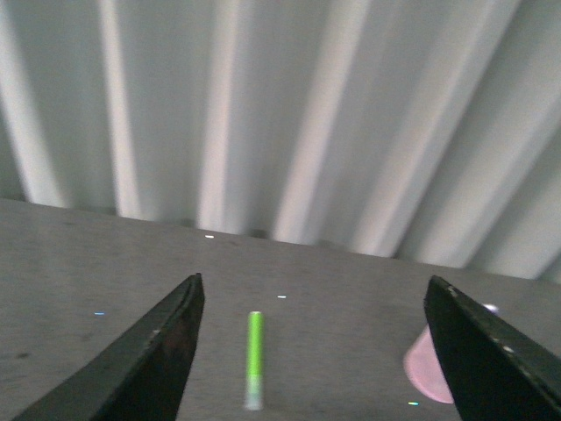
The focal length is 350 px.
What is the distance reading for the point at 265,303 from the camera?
1.752 ft

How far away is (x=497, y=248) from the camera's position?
719 mm

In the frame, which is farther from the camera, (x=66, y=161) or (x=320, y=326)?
(x=66, y=161)

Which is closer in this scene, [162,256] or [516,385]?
[516,385]

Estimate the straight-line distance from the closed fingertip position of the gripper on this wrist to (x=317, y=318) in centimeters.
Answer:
45.3

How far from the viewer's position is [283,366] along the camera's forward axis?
1.483ft

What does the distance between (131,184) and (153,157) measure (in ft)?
0.196

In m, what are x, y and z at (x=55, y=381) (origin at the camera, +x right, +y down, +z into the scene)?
(-0.248, 0.182, 0.382)

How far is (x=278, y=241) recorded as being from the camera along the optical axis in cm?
67.4

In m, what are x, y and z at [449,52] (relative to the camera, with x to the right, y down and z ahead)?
(0.237, -0.230, 0.487)

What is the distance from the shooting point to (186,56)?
1.693ft

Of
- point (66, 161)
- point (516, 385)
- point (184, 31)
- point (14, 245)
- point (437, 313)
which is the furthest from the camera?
point (66, 161)

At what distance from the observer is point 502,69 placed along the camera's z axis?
0.525 metres

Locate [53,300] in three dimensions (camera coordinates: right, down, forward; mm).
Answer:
(-306, 114, 468)

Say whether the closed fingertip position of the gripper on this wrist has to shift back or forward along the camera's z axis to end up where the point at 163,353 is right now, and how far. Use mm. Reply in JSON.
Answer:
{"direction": "back", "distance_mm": 29}

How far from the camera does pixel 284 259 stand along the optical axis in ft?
2.080

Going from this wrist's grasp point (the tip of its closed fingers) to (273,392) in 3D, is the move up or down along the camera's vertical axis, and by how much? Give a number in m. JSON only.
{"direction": "down", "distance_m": 0.192}

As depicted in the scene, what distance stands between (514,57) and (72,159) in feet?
2.376

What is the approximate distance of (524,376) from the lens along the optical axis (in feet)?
0.212

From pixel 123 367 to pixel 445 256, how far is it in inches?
28.77

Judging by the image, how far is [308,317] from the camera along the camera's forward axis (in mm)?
528

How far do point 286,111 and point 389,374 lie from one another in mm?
417

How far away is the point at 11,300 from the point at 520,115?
775mm

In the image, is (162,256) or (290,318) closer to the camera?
(290,318)

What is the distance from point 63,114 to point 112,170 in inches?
4.55

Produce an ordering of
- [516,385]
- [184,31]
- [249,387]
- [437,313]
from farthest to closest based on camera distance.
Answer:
[184,31] > [249,387] > [437,313] > [516,385]

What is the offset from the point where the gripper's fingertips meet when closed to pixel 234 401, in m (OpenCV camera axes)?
(-0.062, 0.193, 0.301)
